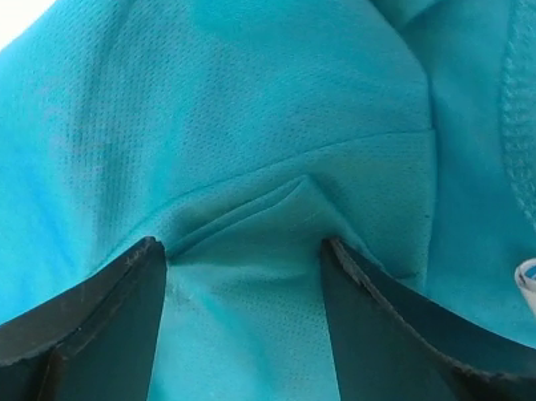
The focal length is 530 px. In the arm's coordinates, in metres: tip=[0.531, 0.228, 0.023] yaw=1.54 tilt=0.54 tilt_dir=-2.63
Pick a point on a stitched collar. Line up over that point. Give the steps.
Stitched collar: pixel (528, 117)
Spot straight below the gripper: (241, 242)
Gap right in the image ≈ 0.068 m
Gap up in the image ≈ 0.042 m
Image right, in the arm's axes = (cos(yaw), sin(yaw)) = (cos(1.54), sin(1.54)) = (0.031, 1.000)
Image up, in the arm's axes = (-sin(yaw), cos(yaw)) = (-1.000, 0.031)
Move = gap right × image right + gap up × image up = 0.068 × (0.031, 1.000) + 0.042 × (-1.000, 0.031) = (-0.040, 0.069) m
New position = tip + move = (0.531, 0.228) + (-0.040, 0.069) = (0.491, 0.297) m
Length of the move = √((-0.040)² + 0.069²) = 0.080 m
Lined up before moving (within 0.02 m)? 0.080 ≥ 0.02, so no
